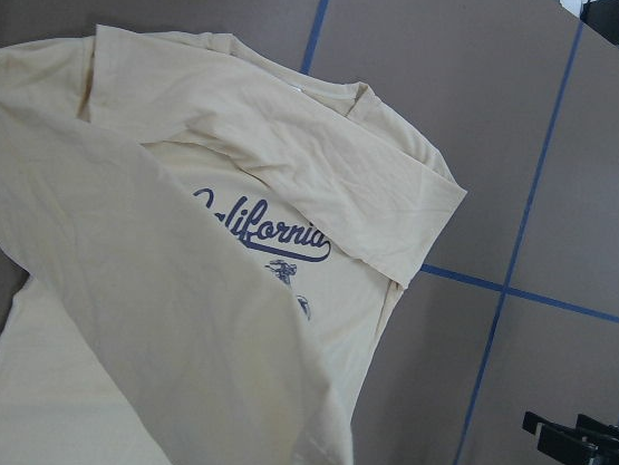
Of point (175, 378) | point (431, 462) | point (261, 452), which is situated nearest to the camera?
point (261, 452)

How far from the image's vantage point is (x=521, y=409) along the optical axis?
2.629ft

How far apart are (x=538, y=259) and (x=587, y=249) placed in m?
0.12

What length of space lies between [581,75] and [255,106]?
0.53 metres

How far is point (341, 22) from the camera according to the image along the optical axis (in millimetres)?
557

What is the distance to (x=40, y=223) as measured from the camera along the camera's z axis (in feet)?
1.15

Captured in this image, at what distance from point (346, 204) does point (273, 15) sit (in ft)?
0.70

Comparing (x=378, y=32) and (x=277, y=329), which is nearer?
(x=277, y=329)

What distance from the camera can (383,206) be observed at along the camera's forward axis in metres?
0.61

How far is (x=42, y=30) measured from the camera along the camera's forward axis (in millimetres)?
420

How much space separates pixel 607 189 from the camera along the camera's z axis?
32.83 inches

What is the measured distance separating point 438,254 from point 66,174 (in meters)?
0.47

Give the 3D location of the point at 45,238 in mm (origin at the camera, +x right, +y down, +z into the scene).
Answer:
(-180, 4, 349)

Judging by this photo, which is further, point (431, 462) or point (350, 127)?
point (431, 462)

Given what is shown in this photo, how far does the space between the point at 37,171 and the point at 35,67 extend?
12.2cm

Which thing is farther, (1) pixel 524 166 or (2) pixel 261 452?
(1) pixel 524 166

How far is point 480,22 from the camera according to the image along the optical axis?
656 mm

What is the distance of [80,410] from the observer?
47.2 centimetres

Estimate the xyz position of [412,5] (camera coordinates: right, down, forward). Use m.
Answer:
(0.118, -0.262, 0.600)

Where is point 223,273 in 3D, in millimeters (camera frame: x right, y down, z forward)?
(-43, 21, 260)

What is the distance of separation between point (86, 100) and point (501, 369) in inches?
25.66

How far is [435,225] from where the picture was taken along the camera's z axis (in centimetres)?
65.2

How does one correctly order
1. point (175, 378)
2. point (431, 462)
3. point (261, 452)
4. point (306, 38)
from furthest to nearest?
point (431, 462) > point (306, 38) > point (175, 378) > point (261, 452)
